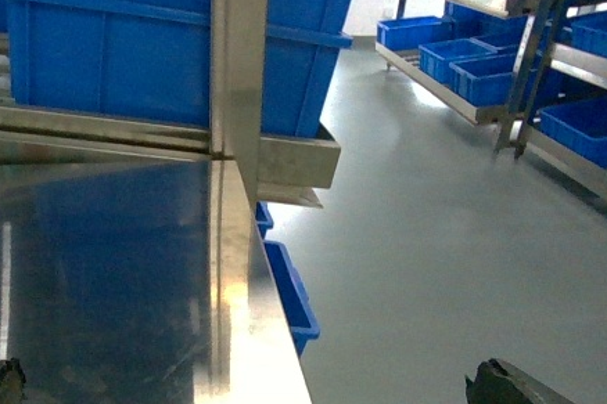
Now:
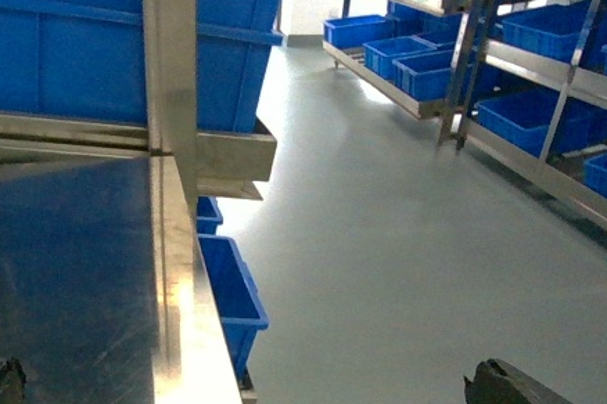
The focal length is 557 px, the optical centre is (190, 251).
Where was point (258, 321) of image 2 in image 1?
[309, 330]
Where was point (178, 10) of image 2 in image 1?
[248, 11]
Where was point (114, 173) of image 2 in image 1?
[174, 176]
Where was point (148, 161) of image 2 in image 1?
[209, 164]
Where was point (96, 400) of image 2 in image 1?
out of view
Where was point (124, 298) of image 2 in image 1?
[190, 308]
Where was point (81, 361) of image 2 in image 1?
[149, 374]
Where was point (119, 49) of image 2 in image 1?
[184, 49]
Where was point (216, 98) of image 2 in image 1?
[280, 102]
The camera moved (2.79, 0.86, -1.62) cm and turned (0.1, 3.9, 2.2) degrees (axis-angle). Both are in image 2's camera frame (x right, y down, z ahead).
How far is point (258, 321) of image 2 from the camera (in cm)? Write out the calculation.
Match in image 1: (309, 330)
Lens distortion: small
Without the rotation = (309, 330) rotated by (-0.1, -3.9, -2.2) degrees = (273, 326)
Shift in x = 273 - 258 = 15 px
Pixels from centre = 273 - 190 = 83 px
Depth = (focal length * move right - pixels from centre * move ahead) / shift = (557 * 2.79 - 83 * (-1.62)) / 15 = (1554.03 - (-134.46)) / 15 = 1688.49 / 15 = 112.6 cm
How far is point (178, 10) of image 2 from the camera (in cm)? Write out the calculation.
Match in image 1: (248, 11)
Lens distortion: small
Without the rotation = (248, 11) rotated by (-0.1, -3.9, -2.2) degrees = (201, 12)
Shift in x = 201 - 178 = 23 px
Pixels from centre = 201 - 190 = 11 px
Depth = (focal length * move right - pixels from centre * move ahead) / shift = (557 * 2.79 - 11 * (-1.62)) / 23 = (1554.03 - (-17.82)) / 23 = 1571.85 / 23 = 68.3 cm
